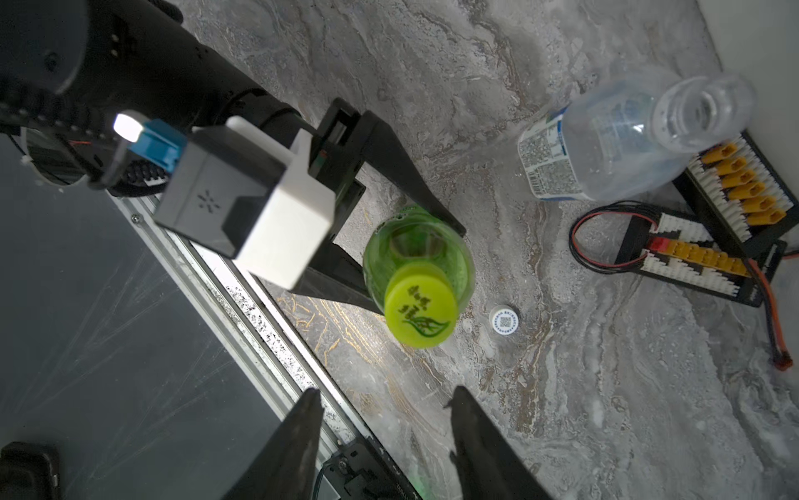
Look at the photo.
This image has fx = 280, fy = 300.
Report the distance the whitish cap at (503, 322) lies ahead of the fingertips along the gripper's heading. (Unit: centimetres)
19 cm
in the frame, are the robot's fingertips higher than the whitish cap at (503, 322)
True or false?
False
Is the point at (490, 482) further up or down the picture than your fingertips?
Down
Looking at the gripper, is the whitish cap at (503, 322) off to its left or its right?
Right
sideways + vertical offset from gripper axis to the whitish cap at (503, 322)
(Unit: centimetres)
Right 13 cm and down 13 cm
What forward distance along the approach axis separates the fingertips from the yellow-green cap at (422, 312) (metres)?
0.03 m
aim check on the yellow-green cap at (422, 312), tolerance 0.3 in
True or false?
False
